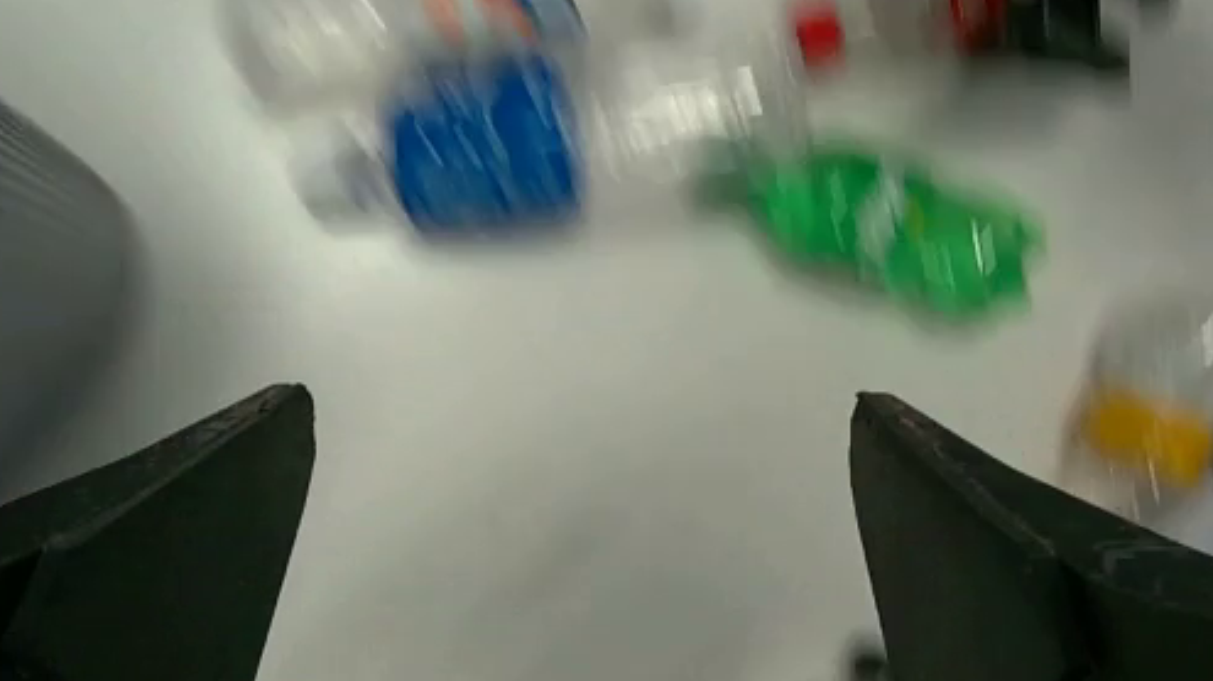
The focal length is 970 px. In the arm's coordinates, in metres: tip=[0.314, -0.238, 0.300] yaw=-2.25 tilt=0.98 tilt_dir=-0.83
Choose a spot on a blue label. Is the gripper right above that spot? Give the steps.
Blue label: pixel (479, 133)
Spot straight below the gripper: (458, 388)
Offset right in the picture: about 0.002 m
Offset up in the picture: about 0.101 m
Picture right, in the arm's axes = (cos(yaw), sin(yaw)) = (cos(-2.25), sin(-2.25)) = (-0.628, -0.778)
Picture up, in the arm's axes = (-sin(yaw), cos(yaw)) = (0.778, -0.628)
Move = offset right * picture right + offset up * picture up = 0.002 * (-0.628, -0.778) + 0.101 * (0.778, -0.628) = (0.077, -0.065) m
New position = tip + move = (0.314, -0.238) + (0.077, -0.065) = (0.391, -0.303) m
Length of the move = sqrt(0.077^2 + (-0.065)^2) = 0.101 m
Lined up (within 0.02 m)? 0.101 >= 0.02, so no
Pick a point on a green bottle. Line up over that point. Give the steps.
Green bottle: pixel (942, 248)
Spot straight below the gripper: (458, 388)
Offset right in the picture: about 0.205 m
Offset up in the picture: about 0.061 m
Picture right, in the arm's axes = (cos(yaw), sin(yaw)) = (cos(-2.25), sin(-2.25)) = (-0.628, -0.778)
Picture up, in the arm's axes = (-sin(yaw), cos(yaw)) = (0.778, -0.628)
Move = offset right * picture right + offset up * picture up = 0.205 * (-0.628, -0.778) + 0.061 * (0.778, -0.628) = (-0.081, -0.198) m
New position = tip + move = (0.314, -0.238) + (-0.081, -0.198) = (0.233, -0.436) m
Length of the move = sqrt((-0.081)^2 + (-0.198)^2) = 0.214 m
Lined up before moving (within 0.02 m)? 0.214 >= 0.02, so no
